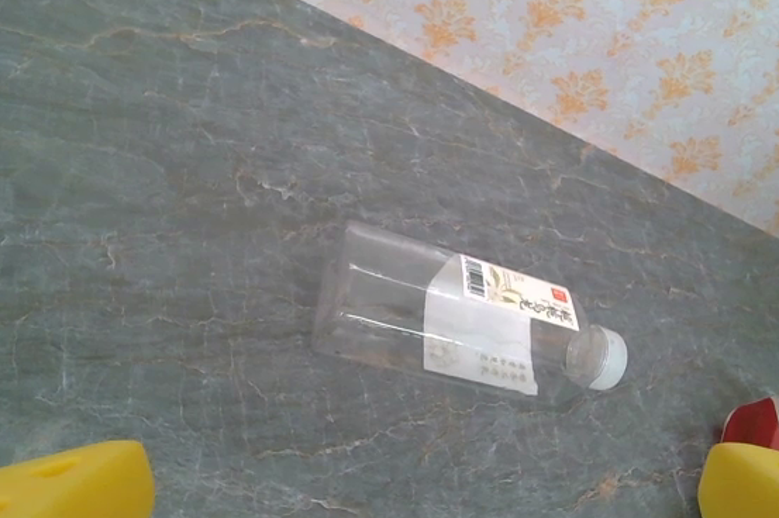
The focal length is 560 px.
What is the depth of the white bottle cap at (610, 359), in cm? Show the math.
Actual size ≈ 3.6 cm
Edge pixels: (606, 388), (615, 333)
Apparent size = √((615 − 606)² + (388 − 333)²) = 56 px
Depth = focal length × actual size / apparent size = 560 × 3.6 / 56 = 36.0 cm
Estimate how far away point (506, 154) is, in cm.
48.4
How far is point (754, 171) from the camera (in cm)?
56.2
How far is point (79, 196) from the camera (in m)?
0.30
